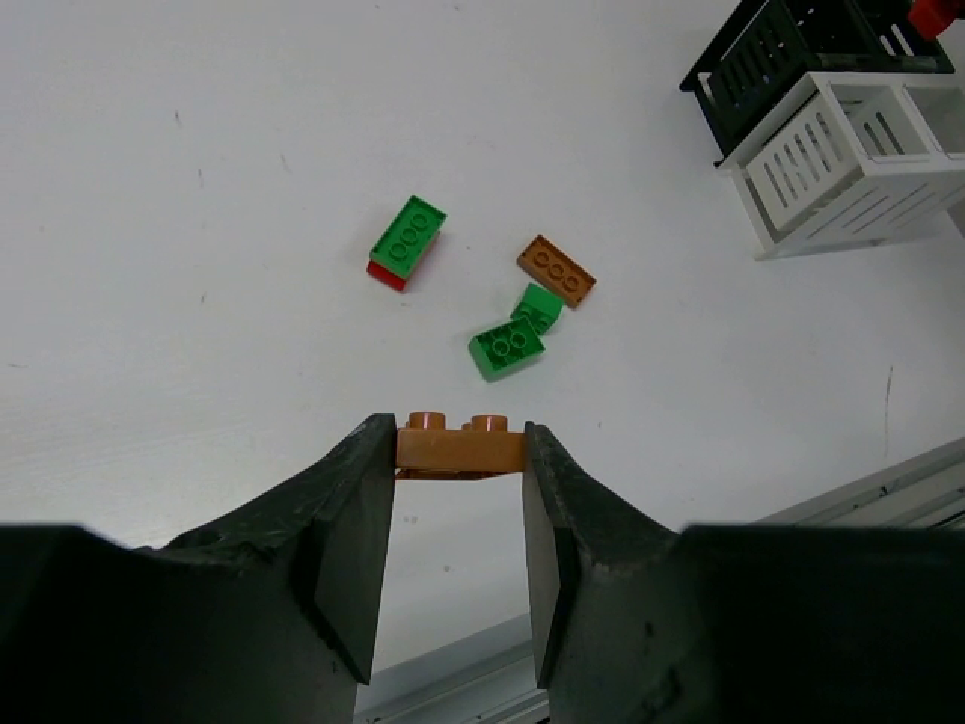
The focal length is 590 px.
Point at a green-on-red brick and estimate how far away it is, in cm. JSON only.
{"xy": [406, 243], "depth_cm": 44.1}
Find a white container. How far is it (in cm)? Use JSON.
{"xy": [854, 151], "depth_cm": 46.6}
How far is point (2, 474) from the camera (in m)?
0.343
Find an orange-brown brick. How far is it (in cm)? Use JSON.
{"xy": [557, 269], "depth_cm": 49.7}
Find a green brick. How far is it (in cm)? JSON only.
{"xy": [514, 335], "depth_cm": 44.8}
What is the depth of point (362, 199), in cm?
47.6
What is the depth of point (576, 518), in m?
0.089
